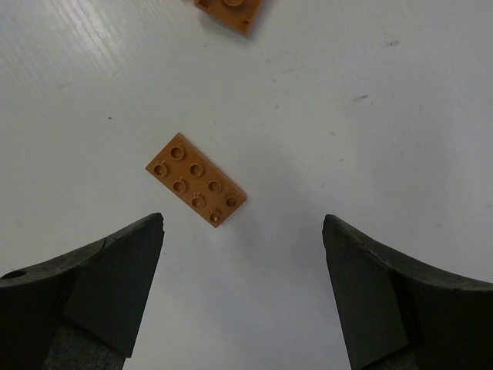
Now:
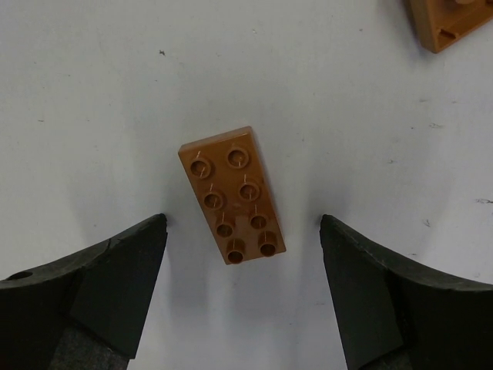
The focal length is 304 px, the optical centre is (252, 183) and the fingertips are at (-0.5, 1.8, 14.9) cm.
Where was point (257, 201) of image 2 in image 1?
[205, 174]
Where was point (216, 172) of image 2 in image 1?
[170, 167]
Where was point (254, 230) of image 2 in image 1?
[218, 195]
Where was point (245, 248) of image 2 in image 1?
[220, 211]
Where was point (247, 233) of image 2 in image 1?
[214, 198]
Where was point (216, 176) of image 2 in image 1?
[171, 170]
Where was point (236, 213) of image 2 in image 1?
[199, 188]
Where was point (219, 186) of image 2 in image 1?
[177, 176]
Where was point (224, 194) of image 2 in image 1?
[183, 179]
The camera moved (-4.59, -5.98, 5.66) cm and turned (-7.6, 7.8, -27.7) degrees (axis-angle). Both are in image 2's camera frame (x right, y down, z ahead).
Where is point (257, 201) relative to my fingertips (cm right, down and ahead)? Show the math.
Same point in image 1: (205, 174)
Lens distortion: small
With the camera's turn undone = (205, 174) rotated by (7.6, -7.8, 27.7) degrees = (182, 102)
Disparity in y = 102 - 201 = -99 px
Pixels from centre = 102 - 183 = -81 px
Depth = (focal length × move down - pixels from centre × move ahead) / disparity = (304 × (-5.98) - (-81) × 5.66) / (-99) = (-1817.92 - (-458.46)) / (-99) = -1359.46 / (-99) = 13.7 cm
Right of the camera = (x - centre x) × depth / focal length = (257 - 252) × 13.7 / 304 = 0.2 cm
Down from the camera = (y - centre y) × depth / focal length = (201 - 183) × 13.7 / 304 = 0.8 cm
Offset = (right, down, depth) - fingertips = (0.2, 0.8, 13.7) - (-0.5, 1.8, 14.9) = (0.7, -1.0, -1.2) cm
Is that point where the fingertips would close? maybe
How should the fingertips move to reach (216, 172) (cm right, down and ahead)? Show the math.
Same point in image 1: (170, 167)
Lens distortion: small
With the camera's turn undone = (170, 167) rotated by (7.6, -7.8, 27.7) degrees = (151, 76)
Disparity in y = 76 - 172 = -96 px
Pixels from centre = 76 - 183 = -107 px
Depth = (focal length × move down - pixels from centre × move ahead) / disparity = (304 × (-5.98) - (-107) × 5.66) / (-96) = (-1817.92 - (-605.62)) / (-96) = -1212.3 / (-96) = 12.6 cm
Right of the camera = (x - centre x) × depth / focal length = (216 - 252) × 12.6 / 304 = -1.5 cm
Down from the camera = (y - centre y) × depth / focal length = (172 - 183) × 12.6 / 304 = -0.5 cm
Offset = (right, down, depth) - fingertips = (-1.5, -0.5, 12.6) - (-0.5, 1.8, 14.9) = (-1.0, -2.3, -2.3) cm
Is that point where the fingertips would close? no
